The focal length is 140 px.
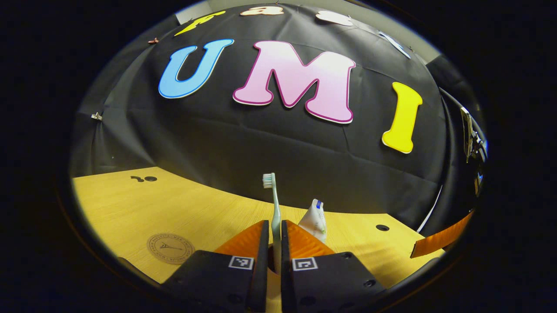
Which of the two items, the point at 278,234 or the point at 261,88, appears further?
the point at 261,88

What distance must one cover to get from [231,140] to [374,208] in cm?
61.9

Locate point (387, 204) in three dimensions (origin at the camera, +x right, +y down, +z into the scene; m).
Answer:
(0.467, 0.217, 0.431)

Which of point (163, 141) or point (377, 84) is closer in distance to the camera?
point (377, 84)

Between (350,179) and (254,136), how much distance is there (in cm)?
34.1

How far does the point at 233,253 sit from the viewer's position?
72 mm

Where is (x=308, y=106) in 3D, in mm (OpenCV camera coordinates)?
(84, -168, 357)

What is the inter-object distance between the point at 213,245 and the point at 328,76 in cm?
55.9

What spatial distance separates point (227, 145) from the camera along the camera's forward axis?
414 mm

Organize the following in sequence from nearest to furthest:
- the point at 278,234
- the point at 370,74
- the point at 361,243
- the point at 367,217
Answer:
the point at 278,234 < the point at 361,243 < the point at 370,74 < the point at 367,217

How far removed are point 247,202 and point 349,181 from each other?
34.7cm

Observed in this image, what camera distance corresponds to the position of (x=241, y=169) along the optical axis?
438 mm

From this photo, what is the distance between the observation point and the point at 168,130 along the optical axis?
41.5 cm

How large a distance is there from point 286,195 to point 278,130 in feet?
0.79

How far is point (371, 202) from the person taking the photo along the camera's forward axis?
0.43m

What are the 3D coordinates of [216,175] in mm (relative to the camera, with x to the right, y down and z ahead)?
(-222, 65, 461)

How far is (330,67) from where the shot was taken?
0.33 metres

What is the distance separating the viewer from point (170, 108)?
0.38 metres

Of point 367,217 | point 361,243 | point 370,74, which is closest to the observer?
point 361,243

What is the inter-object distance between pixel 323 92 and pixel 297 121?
0.13m

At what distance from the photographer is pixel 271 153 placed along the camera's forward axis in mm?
407

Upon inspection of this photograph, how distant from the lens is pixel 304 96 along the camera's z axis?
351 mm

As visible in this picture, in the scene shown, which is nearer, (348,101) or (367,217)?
(348,101)
